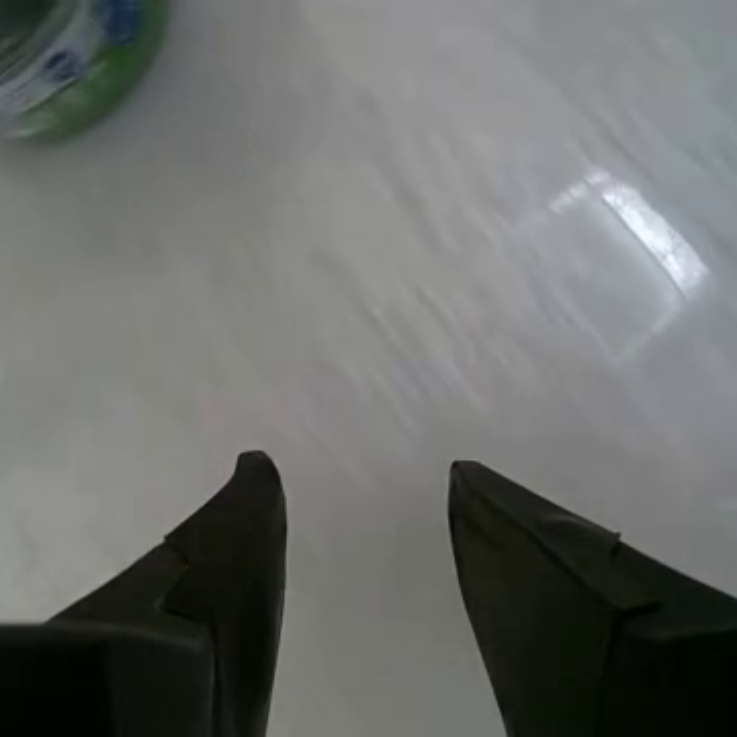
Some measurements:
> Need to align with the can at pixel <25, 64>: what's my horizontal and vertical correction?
left by 87 mm, then up by 71 mm
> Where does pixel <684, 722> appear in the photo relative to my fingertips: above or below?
below
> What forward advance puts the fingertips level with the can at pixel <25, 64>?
around 100 mm
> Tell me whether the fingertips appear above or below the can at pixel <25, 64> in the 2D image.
below
